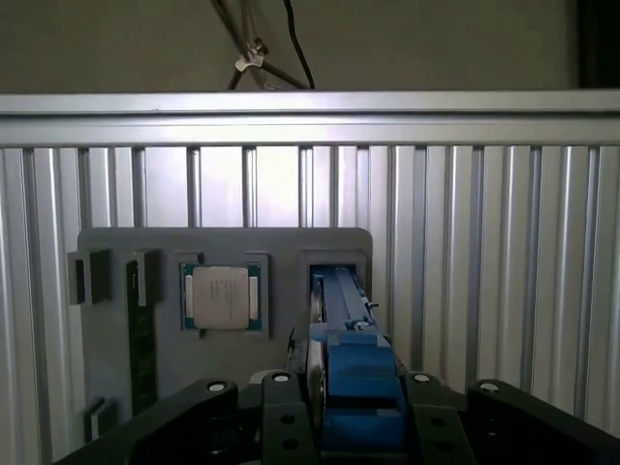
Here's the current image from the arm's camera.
Could you check if the disk at (351, 363) is closer to the camera than 70 mm? Return a boolean. Answer: False
Please estimate how far the spot at pixel (92, 368) lies from the disk at (351, 363). Answer: 233 mm
Estimate the distance that separates the spot at pixel (18, 212) and the spot at pixel (457, 30). Answer: 1112 mm
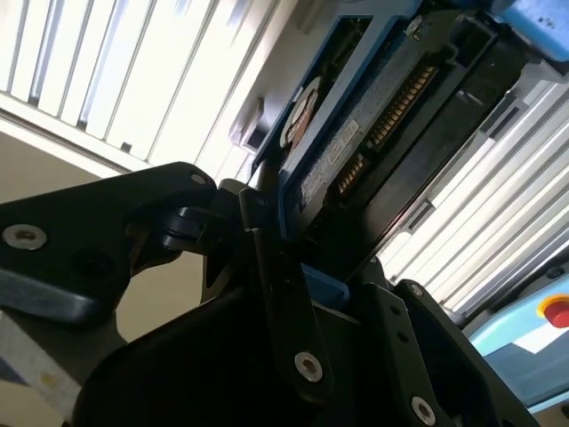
Could you check if the disk at (356, 141) is closer to the camera than 56 mm? Return a boolean. Answer: False
Please estimate how far the disk at (356, 141) lies from the spot at pixel (102, 69). Answer: 267 mm
Estimate the distance that separates the spot at pixel (522, 236) and the spot at pixel (552, 126). Answer: 123 mm
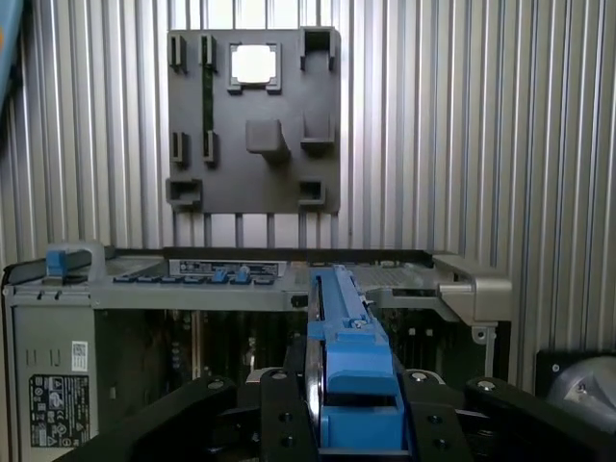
Could you check if the spot at pixel (435, 323) is closer to the camera than 190 mm? Return a boolean. Answer: False
Please estimate how far the spot at pixel (389, 437) lies from the spot at pixel (404, 412). Answer: 8 mm
Estimate the distance that separates the spot at pixel (50, 120) and the spot at pixel (116, 146). Answer: 87 mm
